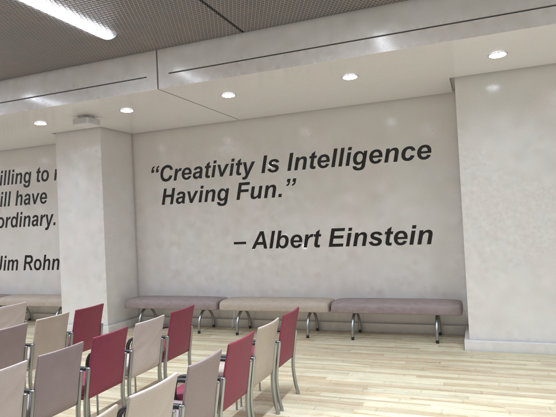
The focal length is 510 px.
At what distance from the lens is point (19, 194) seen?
10467 millimetres

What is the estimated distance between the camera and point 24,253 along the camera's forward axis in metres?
10.4

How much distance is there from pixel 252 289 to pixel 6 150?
6.20m

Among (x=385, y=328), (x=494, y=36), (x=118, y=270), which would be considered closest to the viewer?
(x=494, y=36)

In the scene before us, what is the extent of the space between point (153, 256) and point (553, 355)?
256 inches

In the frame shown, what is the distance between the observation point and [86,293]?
8.73 metres

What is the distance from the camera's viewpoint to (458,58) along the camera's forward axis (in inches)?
224

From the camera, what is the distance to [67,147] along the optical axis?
891 centimetres

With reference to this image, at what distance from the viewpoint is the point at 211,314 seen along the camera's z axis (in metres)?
8.62

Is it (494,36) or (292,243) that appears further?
(292,243)

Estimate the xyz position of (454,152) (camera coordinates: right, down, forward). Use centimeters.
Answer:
(257, -81, 733)

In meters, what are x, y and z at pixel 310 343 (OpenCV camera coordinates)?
(0.47, 1.92, 7.17)

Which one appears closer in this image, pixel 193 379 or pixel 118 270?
pixel 193 379

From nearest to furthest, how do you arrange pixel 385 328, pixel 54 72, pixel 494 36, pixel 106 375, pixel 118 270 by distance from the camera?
pixel 106 375, pixel 494 36, pixel 54 72, pixel 385 328, pixel 118 270

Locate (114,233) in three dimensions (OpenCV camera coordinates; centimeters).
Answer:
(-285, 44, 885)

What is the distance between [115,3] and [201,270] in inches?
196

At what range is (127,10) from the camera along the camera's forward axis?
5.19 m

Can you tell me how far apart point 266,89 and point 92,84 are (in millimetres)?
2339

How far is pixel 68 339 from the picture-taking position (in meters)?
5.57

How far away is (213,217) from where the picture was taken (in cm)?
879

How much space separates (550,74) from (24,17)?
6021mm

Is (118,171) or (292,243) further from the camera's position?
(118,171)

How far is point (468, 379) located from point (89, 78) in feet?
19.5
